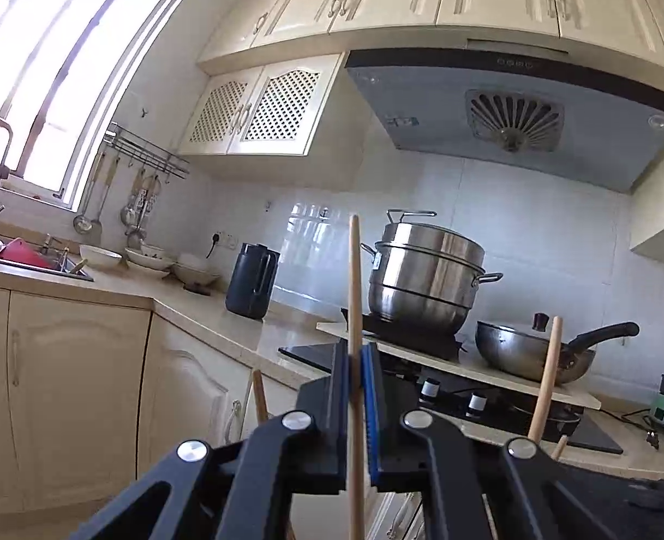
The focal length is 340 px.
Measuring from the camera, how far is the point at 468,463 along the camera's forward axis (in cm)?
6.1

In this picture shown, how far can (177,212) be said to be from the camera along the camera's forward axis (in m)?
1.471

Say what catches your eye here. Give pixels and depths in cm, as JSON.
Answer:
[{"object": "wooden chopstick", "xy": [356, 276], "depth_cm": 15.3}]

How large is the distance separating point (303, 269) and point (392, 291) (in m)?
0.653

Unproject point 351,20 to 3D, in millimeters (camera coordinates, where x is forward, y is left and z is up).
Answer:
(911, -53, 848)

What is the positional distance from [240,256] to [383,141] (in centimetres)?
72.1

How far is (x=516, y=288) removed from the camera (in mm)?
979

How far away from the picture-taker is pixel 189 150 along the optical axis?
4.400 feet

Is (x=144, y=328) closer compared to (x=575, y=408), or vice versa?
(x=575, y=408)

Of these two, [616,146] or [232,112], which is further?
[232,112]

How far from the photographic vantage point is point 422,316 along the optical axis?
0.749 metres

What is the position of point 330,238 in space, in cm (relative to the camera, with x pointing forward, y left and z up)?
(133.2, 0.5, 12.5)

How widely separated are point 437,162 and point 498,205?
28.2 cm

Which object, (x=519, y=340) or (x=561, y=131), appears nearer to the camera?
(x=519, y=340)

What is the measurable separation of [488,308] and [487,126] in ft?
1.913

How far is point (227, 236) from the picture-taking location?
1.584 m

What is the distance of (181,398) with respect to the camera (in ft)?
2.504

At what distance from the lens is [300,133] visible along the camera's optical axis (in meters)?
1.058
